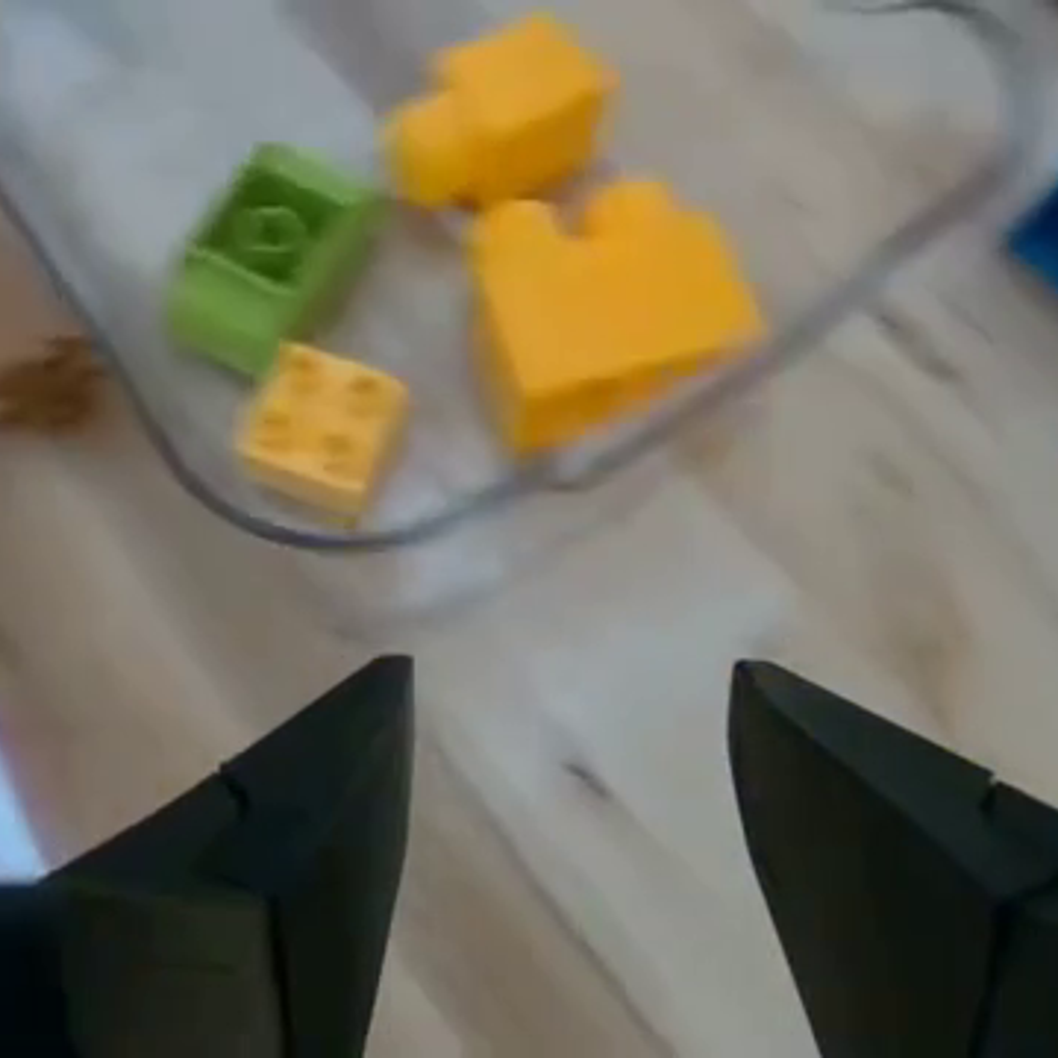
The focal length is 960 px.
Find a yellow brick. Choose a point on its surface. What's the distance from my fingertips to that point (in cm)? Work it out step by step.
Where the fingertips would meet: pixel (579, 694), depth ≈ 10.9 cm
Yellow brick: pixel (324, 415), depth ≈ 23.2 cm
Ahead = object depth − fingertip depth = 23.2 − 10.9 = 12.3 cm
Right of the fingertips ≈ -5.0 cm
Down from the fingertips ≈ -4.6 cm
Distance = √(ahead² + right² + down²) = √(12.3² + (-5.0)² + (-4.6)²) = 14.1 cm
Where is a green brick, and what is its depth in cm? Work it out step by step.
Location: (271, 260)
Edge pixels: (219, 361), (324, 164)
Size in the image = √((324 − 219)² + (361 − 164)²) = 223 px
True size ≈ 5.8 cm
Distance = focal length × true size / size in the image = 960 × 5.8 / 223 = 25.0 cm
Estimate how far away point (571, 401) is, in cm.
23.5
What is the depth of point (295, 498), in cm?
24.1
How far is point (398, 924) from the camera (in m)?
0.215
